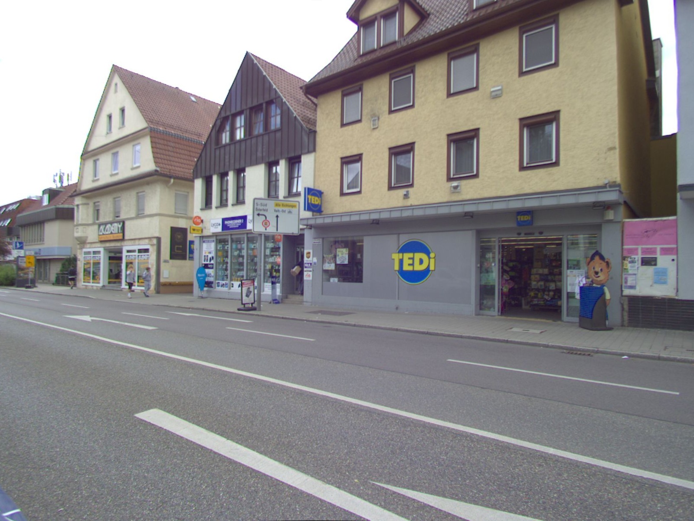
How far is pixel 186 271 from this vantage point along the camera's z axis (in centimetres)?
2690

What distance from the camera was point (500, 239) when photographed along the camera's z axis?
1352 cm

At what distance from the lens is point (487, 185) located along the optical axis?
1344cm

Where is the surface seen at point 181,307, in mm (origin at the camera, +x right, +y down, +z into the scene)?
(-7051, 1938, 17982)

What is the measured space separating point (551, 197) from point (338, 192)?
799 centimetres

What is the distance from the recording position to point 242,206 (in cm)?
2054

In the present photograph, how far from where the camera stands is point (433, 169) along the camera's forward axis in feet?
47.8

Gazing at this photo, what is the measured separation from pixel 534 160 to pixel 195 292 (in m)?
17.5

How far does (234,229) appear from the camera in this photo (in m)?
20.7

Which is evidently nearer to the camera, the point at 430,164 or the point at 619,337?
the point at 619,337

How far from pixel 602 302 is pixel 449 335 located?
3772 mm

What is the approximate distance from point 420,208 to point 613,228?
16.7 feet

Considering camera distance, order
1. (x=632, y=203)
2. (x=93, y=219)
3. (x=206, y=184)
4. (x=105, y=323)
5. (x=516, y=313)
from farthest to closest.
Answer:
1. (x=93, y=219)
2. (x=206, y=184)
3. (x=516, y=313)
4. (x=632, y=203)
5. (x=105, y=323)

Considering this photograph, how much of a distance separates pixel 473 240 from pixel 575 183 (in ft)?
10.2

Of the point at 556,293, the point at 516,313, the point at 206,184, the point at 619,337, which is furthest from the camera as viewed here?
the point at 206,184

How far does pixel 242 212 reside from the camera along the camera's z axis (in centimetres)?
2054

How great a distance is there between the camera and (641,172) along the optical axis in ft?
51.4

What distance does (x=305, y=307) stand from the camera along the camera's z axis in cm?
1751

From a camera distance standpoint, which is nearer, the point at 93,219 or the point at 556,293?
the point at 556,293

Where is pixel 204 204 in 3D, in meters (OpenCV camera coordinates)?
(-7.73, -2.93, 22.87)

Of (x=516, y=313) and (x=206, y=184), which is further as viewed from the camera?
(x=206, y=184)

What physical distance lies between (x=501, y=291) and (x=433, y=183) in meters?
3.99

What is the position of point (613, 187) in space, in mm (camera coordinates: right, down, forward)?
(6313, -1683, 10698)
